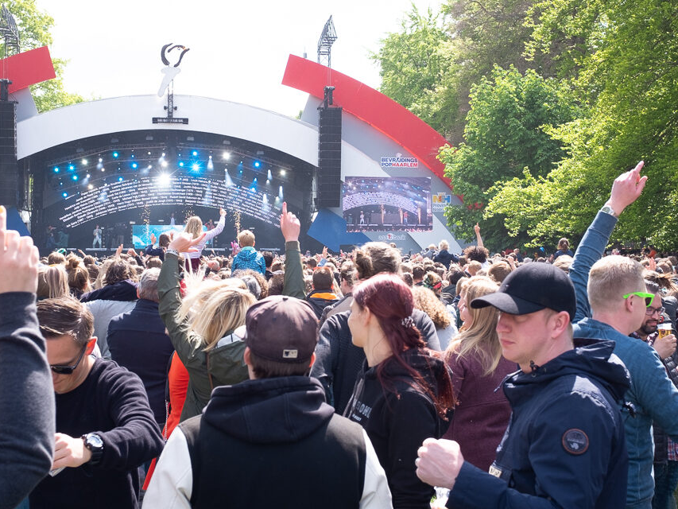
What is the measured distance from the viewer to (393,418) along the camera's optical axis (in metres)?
2.63

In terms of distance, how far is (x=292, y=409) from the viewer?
2.07 metres

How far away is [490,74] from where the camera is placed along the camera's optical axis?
3221cm

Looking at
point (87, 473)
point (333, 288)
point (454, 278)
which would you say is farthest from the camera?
point (454, 278)

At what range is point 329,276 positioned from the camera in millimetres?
5772

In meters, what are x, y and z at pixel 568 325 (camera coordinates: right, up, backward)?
(0.75, -0.23, -2.32)

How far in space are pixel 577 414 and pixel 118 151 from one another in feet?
93.2

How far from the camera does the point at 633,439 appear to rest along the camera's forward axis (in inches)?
115

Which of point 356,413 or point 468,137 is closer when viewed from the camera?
point 356,413

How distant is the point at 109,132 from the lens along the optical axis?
27.1 metres

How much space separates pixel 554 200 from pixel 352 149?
953 centimetres

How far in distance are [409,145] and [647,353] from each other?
25810 mm

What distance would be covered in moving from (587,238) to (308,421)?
2006mm

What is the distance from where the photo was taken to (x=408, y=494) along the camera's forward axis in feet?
8.60

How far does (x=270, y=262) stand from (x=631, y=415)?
318 inches

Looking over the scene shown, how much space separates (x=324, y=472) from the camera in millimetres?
2072

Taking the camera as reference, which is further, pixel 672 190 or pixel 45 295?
pixel 672 190

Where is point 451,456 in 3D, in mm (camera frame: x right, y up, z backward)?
(324, -581, -2060)

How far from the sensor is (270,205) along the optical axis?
28.8 meters

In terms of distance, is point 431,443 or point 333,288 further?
point 333,288

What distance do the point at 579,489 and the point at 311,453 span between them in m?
0.75

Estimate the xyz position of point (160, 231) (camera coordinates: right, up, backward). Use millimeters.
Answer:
(-7100, 936, -28731)

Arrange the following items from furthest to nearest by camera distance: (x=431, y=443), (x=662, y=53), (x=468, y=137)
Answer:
(x=468, y=137), (x=662, y=53), (x=431, y=443)
